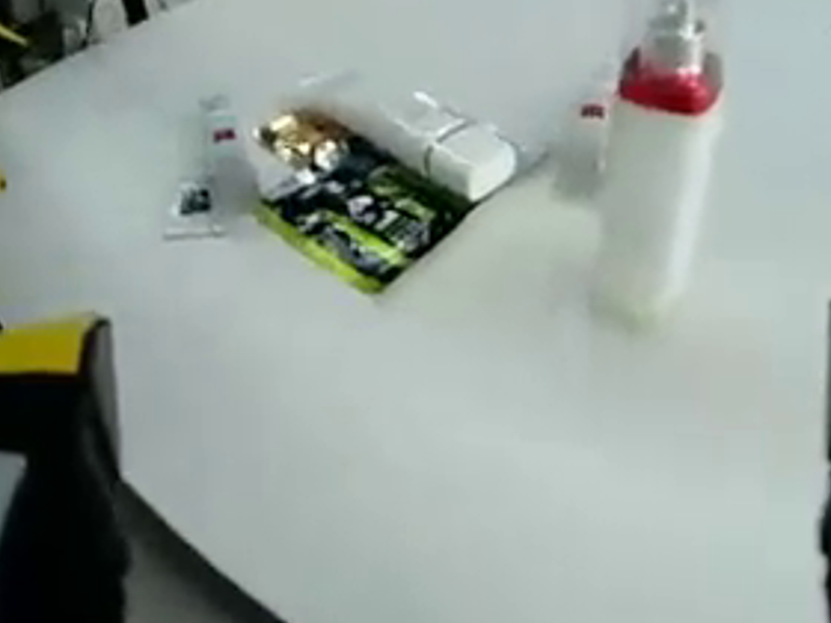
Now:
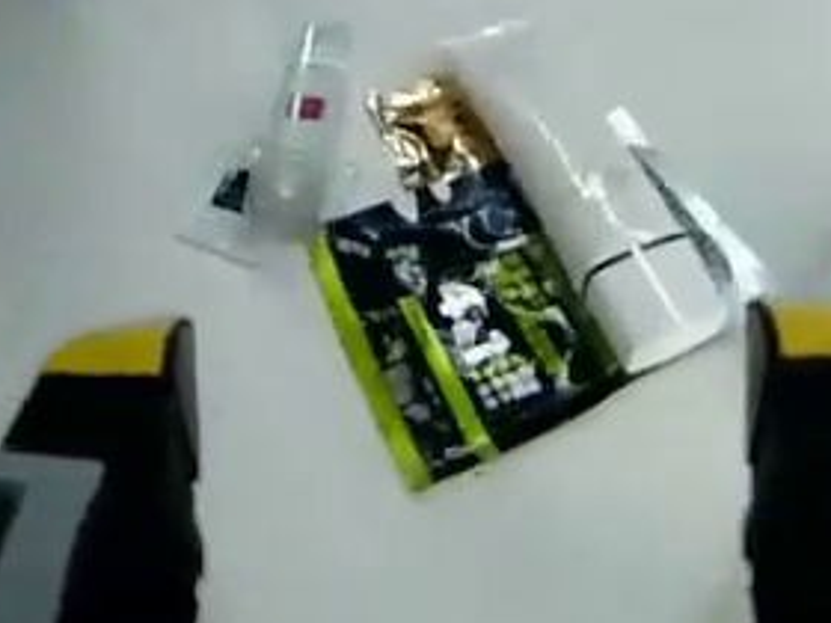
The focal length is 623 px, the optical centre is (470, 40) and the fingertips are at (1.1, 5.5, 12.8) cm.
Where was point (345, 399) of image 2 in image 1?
[310, 272]
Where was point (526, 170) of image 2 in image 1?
[372, 135]
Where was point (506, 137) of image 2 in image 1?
[353, 124]
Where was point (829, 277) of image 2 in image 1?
[575, 125]
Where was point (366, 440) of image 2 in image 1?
[332, 284]
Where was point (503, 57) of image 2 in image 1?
[337, 83]
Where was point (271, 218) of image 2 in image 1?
[230, 202]
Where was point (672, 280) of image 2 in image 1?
[474, 142]
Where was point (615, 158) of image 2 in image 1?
[415, 108]
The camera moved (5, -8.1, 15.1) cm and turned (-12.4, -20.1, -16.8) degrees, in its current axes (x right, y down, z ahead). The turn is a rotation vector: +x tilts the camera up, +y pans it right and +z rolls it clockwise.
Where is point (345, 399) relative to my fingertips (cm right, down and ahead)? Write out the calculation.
Same point in image 1: (310, 272)
Lens distortion: too large to triangulate
Depth by eye ~ 18.4 cm
Right of the camera ~ -4.2 cm
Down from the camera ~ 12.3 cm
Offset = (right, down, depth) - fingertips = (-4.2, 12.3, 18.4) - (1.1, 5.5, 12.8) = (-5.3, 6.8, 5.6) cm
Would the fingertips close on that exact spot? no
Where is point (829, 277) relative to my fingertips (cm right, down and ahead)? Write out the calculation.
Same point in image 1: (575, 125)
Lens distortion: too large to triangulate
Depth by eye ~ 19.1 cm
Right of the camera ~ 13.4 cm
Down from the camera ~ 8.8 cm
Offset = (right, down, depth) - fingertips = (13.4, 8.8, 19.1) - (1.1, 5.5, 12.8) = (12.3, 3.3, 6.3) cm
Would the fingertips close on that exact spot? no
